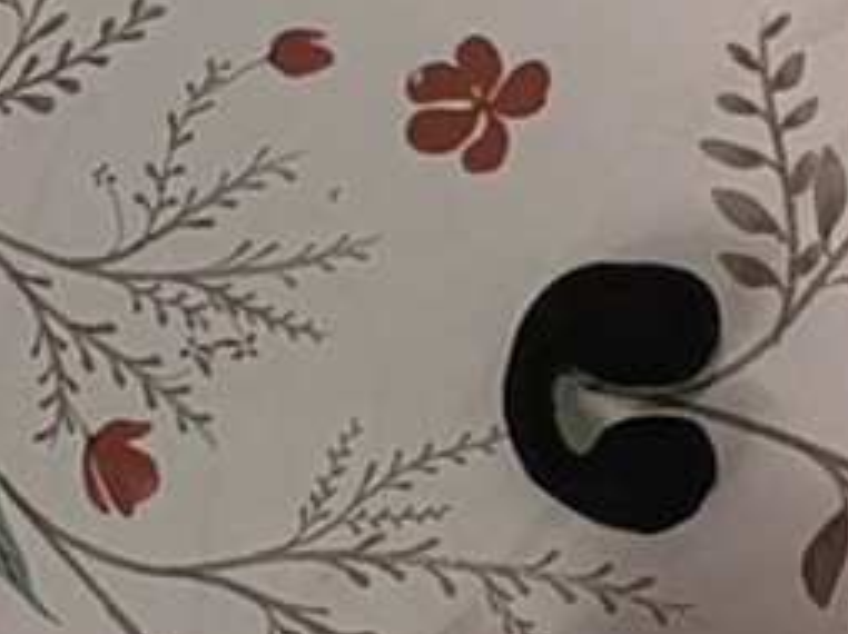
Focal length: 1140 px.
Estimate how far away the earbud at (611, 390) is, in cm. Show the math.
Actual size ≈ 2.6 cm
Opposite edges: (608, 524), (614, 264)
Size in the image = √((614 − 608)² + (524 − 264)²) = 260 px
Distance = focal length × actual size / size in the image = 1140 × 2.6 / 260 = 11.4 cm
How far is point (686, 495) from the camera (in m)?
0.109
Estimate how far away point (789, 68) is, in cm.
12.4
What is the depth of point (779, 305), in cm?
11.8
